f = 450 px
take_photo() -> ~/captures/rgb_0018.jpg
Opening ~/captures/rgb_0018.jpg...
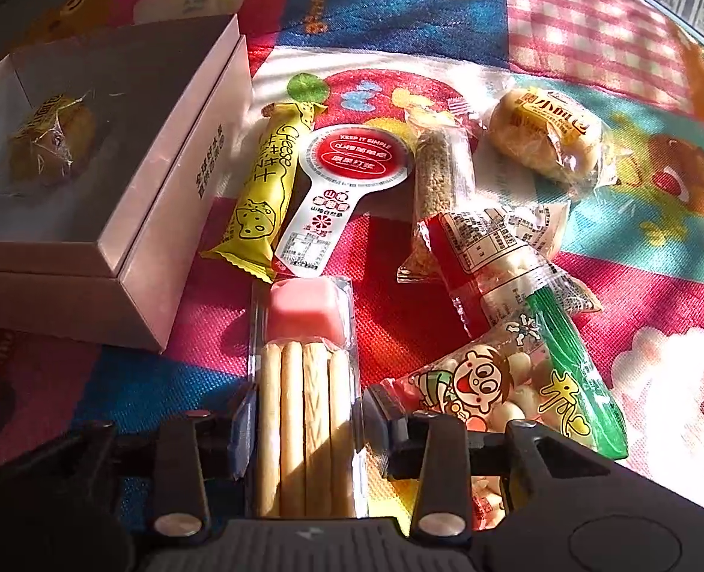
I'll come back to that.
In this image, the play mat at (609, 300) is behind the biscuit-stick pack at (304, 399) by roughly eight centimetres.
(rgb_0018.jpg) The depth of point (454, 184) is twenty-one centimetres.
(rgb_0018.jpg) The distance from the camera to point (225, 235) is twenty centimetres.
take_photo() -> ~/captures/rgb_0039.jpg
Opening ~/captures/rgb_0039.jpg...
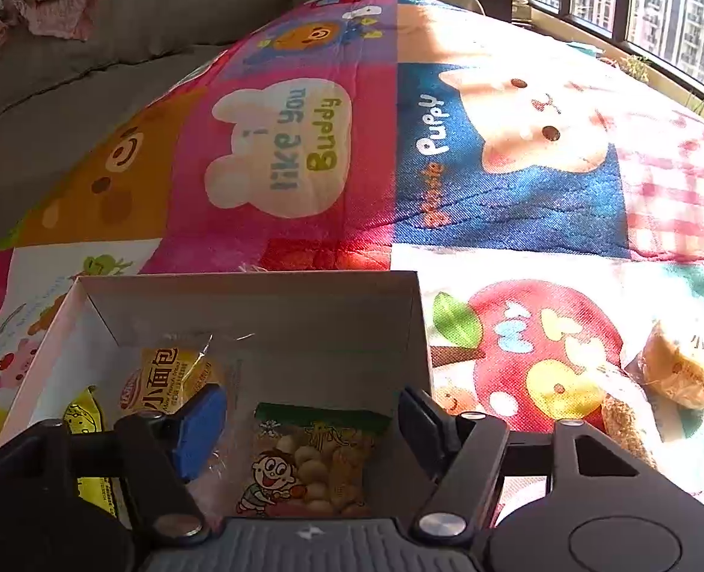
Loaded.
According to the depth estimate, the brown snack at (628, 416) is twenty centimetres from the camera.
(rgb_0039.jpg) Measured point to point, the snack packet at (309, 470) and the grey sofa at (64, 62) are one hundred forty centimetres apart.
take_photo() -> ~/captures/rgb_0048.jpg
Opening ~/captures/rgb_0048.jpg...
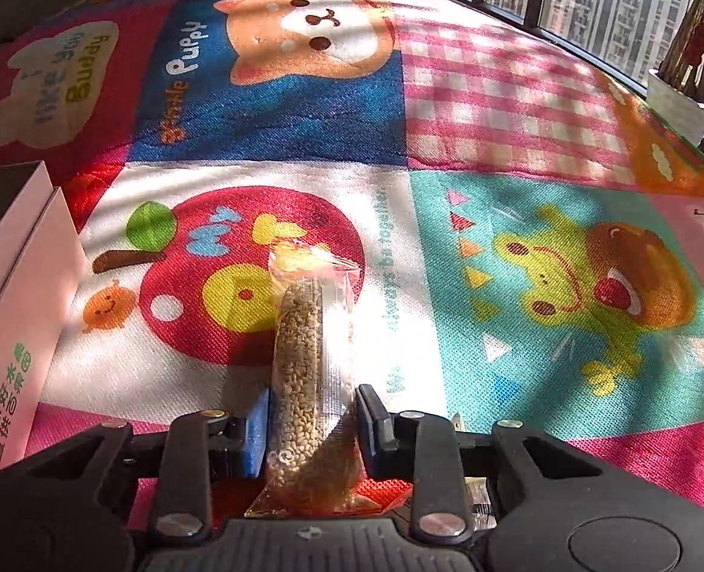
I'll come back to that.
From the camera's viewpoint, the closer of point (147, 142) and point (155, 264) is point (155, 264).
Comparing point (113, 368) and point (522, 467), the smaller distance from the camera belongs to point (522, 467).
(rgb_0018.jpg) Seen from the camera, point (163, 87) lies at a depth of twenty-six centimetres.
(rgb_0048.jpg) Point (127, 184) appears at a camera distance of twenty-seven centimetres.
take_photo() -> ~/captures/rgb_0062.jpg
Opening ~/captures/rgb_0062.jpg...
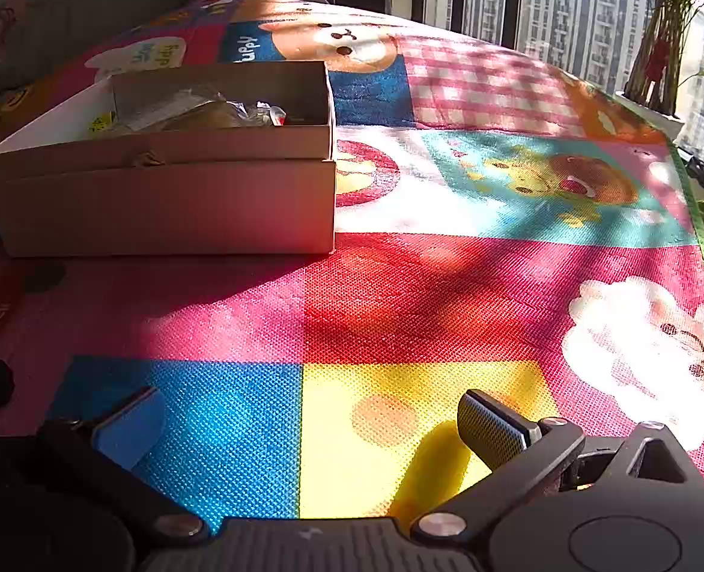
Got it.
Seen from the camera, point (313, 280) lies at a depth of twenty-two centimetres.
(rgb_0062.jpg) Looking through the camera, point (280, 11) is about fifty-one centimetres away.
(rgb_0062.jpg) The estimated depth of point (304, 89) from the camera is thirty-five centimetres.
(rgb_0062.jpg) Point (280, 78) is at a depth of thirty-four centimetres.
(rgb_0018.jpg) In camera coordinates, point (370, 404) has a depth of twelve centimetres.
